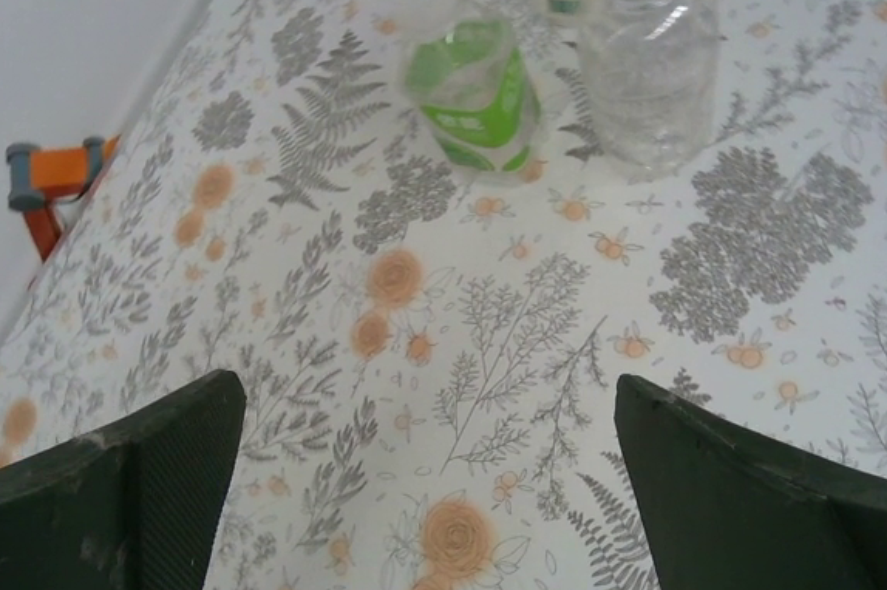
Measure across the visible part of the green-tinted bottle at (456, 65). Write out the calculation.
True span ≈ 6.4 cm
Edges: (401, 85), (516, 45)
Apparent span = √((516 − 401)² + (85 − 45)²) = 122 px
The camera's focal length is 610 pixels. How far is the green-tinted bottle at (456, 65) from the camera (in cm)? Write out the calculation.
Depth = focal length × true span ÷ apparent span = 610 × 6.4 ÷ 122 = 32.0 cm
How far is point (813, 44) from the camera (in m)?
0.355
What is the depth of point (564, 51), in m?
0.415
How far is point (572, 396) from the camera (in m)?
0.355
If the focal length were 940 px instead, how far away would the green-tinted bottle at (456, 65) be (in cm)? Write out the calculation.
Depth = focal length × true span ÷ apparent span = 940 × 6.4 ÷ 122 = 49.3 cm
